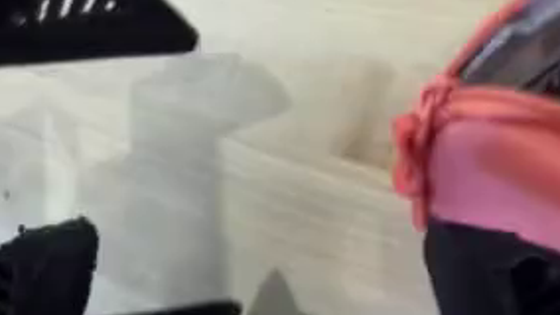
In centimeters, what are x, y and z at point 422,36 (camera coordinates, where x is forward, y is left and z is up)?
(32.3, -6.3, 5.3)

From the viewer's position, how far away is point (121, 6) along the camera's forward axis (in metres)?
0.25

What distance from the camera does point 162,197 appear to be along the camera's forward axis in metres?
0.35

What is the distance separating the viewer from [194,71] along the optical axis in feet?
1.20

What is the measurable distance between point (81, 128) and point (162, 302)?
110 millimetres

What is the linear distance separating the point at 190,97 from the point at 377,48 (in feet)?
0.32

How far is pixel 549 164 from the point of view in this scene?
206mm

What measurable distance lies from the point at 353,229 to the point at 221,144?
0.262ft

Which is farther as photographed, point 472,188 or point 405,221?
point 405,221

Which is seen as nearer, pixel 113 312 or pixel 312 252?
pixel 312 252

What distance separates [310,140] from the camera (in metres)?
0.33

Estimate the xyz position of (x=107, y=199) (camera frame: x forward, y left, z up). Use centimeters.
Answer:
(36.4, 8.8, -2.2)

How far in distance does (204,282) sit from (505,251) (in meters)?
0.20

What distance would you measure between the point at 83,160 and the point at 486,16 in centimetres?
21.0

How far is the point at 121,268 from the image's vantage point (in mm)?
348

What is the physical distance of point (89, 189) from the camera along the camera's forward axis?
14.56 inches

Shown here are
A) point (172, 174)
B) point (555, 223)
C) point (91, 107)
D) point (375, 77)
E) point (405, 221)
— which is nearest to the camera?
point (555, 223)

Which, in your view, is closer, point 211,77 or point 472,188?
point 472,188

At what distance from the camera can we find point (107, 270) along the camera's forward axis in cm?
35.1

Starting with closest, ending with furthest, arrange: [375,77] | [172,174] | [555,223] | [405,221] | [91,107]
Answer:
1. [555,223]
2. [405,221]
3. [375,77]
4. [172,174]
5. [91,107]

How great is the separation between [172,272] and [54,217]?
0.262 ft

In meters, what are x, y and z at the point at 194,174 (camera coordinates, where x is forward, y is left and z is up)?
(0.348, 0.042, -0.008)

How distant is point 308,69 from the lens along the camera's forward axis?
34.0cm
